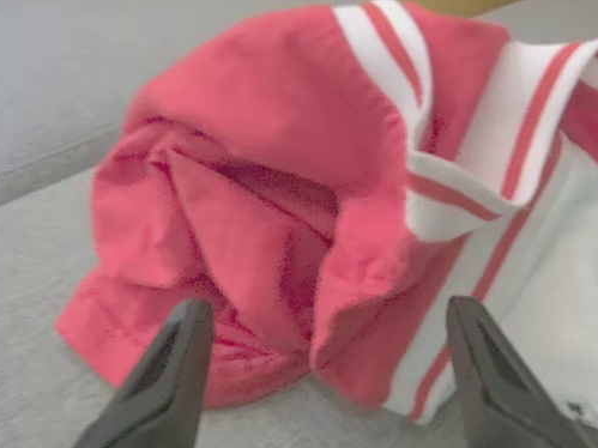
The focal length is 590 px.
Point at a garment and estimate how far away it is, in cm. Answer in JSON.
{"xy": [374, 162], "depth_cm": 13.5}
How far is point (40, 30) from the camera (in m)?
0.643
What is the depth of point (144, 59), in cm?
53.8
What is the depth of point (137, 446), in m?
0.074
